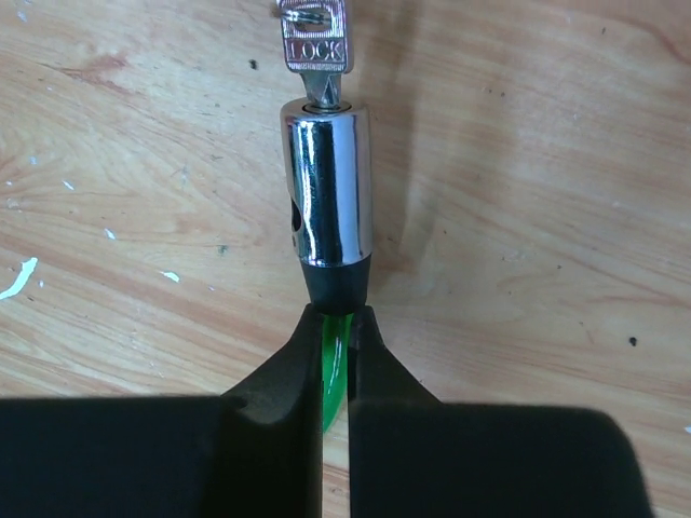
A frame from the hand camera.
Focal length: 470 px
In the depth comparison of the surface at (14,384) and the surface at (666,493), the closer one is the surface at (666,493).
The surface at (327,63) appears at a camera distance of 10.2 cm.
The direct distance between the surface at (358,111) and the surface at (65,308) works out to 15.5 cm.
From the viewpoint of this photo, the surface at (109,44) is 13.9 cm away.
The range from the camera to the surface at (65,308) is 19.3 cm.
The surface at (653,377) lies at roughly 14.6 cm from the camera.
